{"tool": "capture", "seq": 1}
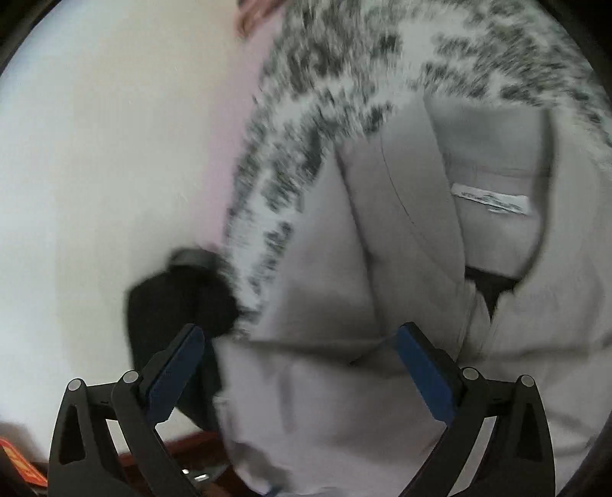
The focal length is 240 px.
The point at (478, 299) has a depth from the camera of 12.6 centimeters.
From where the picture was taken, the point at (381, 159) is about 17.4 centimeters away.
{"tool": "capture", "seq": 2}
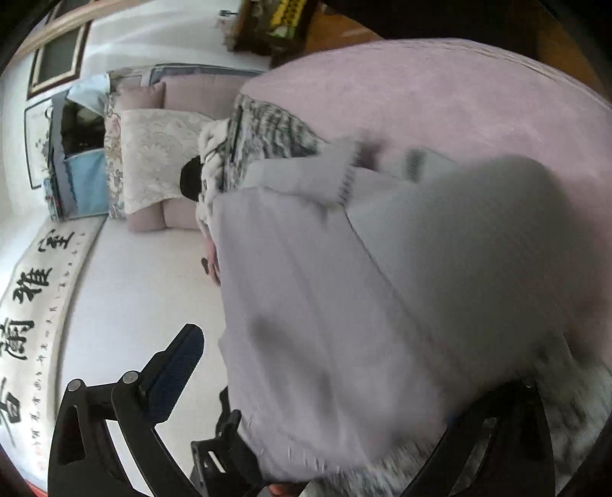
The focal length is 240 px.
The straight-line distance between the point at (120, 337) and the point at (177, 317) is 28.3 centimeters.
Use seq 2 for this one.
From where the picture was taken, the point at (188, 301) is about 93.7 centimeters away.
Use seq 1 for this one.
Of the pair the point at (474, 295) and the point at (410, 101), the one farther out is the point at (410, 101).
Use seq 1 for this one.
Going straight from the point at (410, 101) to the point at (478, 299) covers 16.5 centimeters.
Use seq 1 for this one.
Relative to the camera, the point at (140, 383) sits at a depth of 6.0 centimeters.
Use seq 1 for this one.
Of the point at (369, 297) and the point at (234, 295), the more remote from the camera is the point at (234, 295).
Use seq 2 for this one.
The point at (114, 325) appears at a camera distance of 73.0 centimeters.
